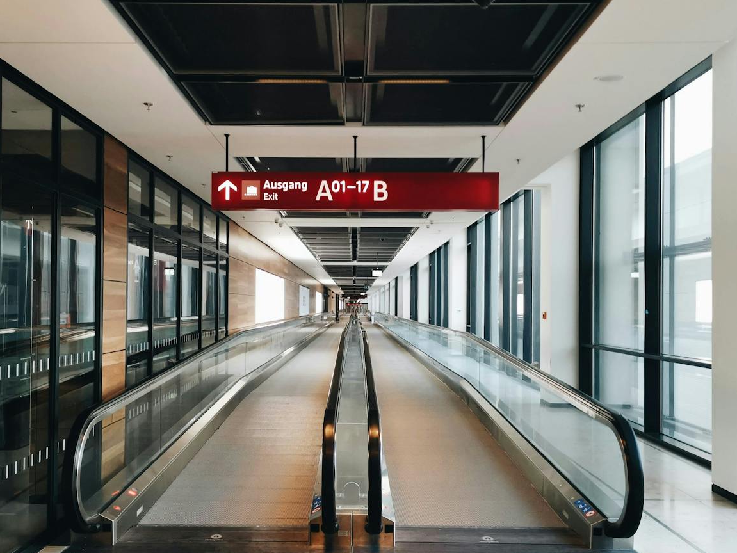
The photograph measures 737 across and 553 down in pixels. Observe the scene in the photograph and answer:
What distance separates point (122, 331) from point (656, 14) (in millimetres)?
5446

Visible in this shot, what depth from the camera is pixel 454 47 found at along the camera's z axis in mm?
4273

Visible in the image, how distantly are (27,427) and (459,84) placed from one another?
4.45 metres

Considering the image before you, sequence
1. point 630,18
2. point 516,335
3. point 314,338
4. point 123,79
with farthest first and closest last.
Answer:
point 314,338, point 516,335, point 123,79, point 630,18

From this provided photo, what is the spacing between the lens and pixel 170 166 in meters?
7.07

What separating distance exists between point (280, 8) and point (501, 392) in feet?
15.9

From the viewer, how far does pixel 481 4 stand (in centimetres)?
352

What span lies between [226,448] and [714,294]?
516 centimetres

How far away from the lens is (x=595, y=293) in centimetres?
871

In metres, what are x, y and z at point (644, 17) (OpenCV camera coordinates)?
(1.69, -1.59, 3.57)

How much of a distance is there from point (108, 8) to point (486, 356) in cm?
616

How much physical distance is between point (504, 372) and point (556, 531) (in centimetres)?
270

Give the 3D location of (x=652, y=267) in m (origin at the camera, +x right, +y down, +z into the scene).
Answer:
(3.54, -0.10, 7.12)

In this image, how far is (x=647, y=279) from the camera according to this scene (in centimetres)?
721

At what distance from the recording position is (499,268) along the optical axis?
14.8 metres

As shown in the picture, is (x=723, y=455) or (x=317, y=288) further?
(x=317, y=288)

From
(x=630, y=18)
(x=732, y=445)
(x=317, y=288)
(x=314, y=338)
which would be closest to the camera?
(x=630, y=18)

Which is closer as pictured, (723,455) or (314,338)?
(723,455)

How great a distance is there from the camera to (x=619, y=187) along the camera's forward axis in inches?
326

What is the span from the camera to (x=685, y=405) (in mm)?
6751

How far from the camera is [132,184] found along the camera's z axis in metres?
6.38

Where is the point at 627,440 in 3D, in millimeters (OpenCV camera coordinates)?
(1792, 1141, 3890)

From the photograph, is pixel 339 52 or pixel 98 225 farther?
pixel 98 225
